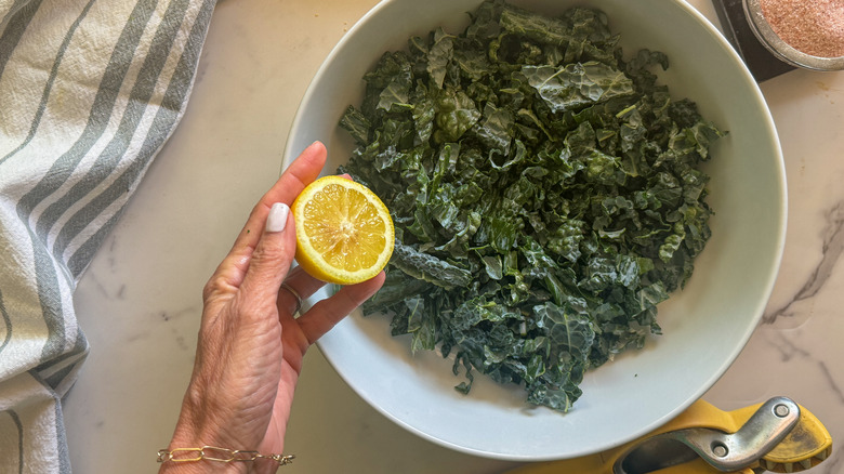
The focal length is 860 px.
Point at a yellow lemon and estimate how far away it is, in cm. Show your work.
Position in the image: (342, 231)
Endpoints: (315, 181), (367, 279)
Span in pixels = sqrt((367 - 315)^2 + (279 - 181)^2) = 111 px
Physical span: about 5.3 cm
Depth = focal length * physical span / span in pixels = 860 * 5.3 / 111 = 41.1 cm
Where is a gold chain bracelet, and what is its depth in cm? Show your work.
Position in the image: (219, 456)
Endpoints: (158, 453), (294, 457)
Span in pixels = sqrt((294 - 158)^2 + (457 - 453)^2) = 136 px
Physical span: about 6.4 cm
Depth = focal length * physical span / span in pixels = 860 * 6.4 / 136 = 40.5 cm
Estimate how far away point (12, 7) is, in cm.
44.9
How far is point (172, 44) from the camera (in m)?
0.484
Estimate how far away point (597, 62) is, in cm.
45.8
